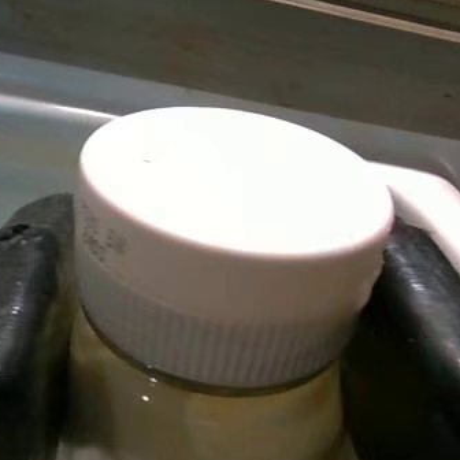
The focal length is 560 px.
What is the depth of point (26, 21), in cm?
14.1
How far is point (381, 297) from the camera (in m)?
0.067
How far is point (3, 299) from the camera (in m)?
0.063
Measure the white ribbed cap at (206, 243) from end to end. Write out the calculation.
True size ~ 3.5 cm
Edge pixels: (76, 218), (374, 277)
Size in pixels = sqrt((374 - 76)**2 + (277 - 218)**2) = 304 px
